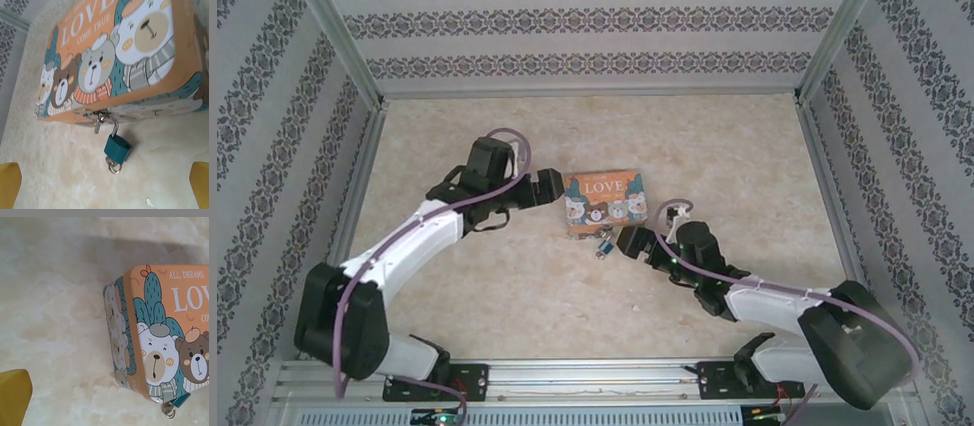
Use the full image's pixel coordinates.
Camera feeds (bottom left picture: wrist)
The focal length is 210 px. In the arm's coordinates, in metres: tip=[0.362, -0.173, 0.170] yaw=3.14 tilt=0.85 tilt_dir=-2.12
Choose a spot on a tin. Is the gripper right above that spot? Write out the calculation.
Tin: at (187, 330)
Where the gripper would land: (61, 367)
Error right in the image ~ 0.106 m
Error up in the image ~ 0.038 m
Image right, in the arm's axes = (cos(yaw), sin(yaw)) = (cos(3.14), sin(3.14)) = (-1.000, 0.002)
Image up, in the arm's axes = (-sin(yaw), cos(yaw)) = (-0.002, -1.000)
Move = error right * image right + error up * image up = 0.106 * (-1.000, 0.002) + 0.038 * (-0.002, -1.000) = (-0.106, -0.038) m
New position = tip + move = (0.362, -0.173) + (-0.106, -0.038) = (0.256, -0.211) m
Distance to move = sqrt((-0.106)**2 + (-0.038)**2) = 0.113 m
Lined up (within 0.02 m)? 0.113 >= 0.02, so no
